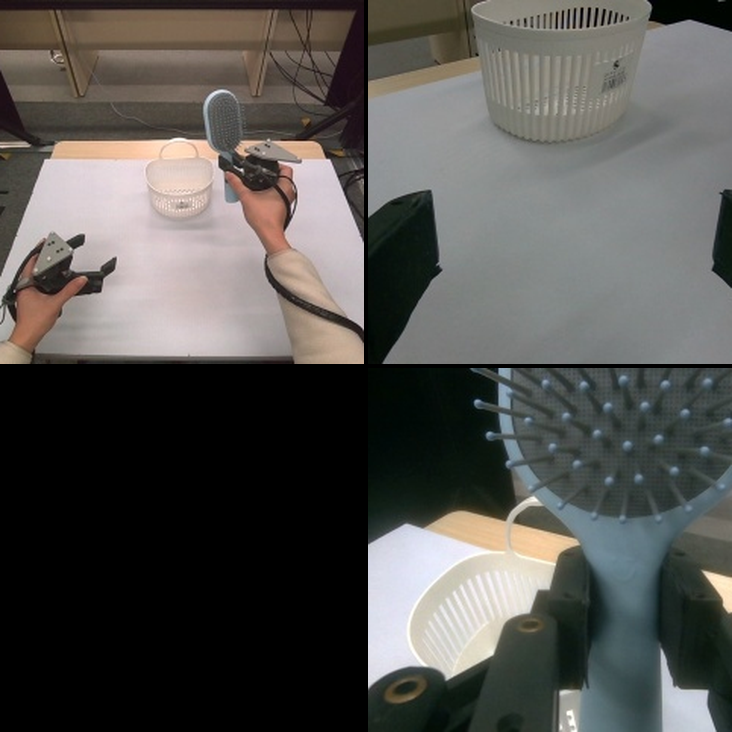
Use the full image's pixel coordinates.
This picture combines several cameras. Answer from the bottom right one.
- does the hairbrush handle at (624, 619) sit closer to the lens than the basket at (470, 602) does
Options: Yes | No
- Yes
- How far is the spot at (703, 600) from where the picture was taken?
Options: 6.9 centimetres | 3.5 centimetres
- 6.9 centimetres
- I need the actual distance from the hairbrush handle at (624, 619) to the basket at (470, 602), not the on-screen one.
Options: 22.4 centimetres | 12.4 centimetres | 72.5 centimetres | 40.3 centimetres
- 22.4 centimetres
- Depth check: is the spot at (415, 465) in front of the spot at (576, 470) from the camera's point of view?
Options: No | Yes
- No
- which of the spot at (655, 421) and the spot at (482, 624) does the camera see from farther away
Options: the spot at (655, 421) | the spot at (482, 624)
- the spot at (482, 624)
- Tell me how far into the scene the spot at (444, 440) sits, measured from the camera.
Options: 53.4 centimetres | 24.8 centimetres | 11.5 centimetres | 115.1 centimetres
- 115.1 centimetres
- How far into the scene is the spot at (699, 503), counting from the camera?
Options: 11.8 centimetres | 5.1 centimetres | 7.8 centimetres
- 7.8 centimetres
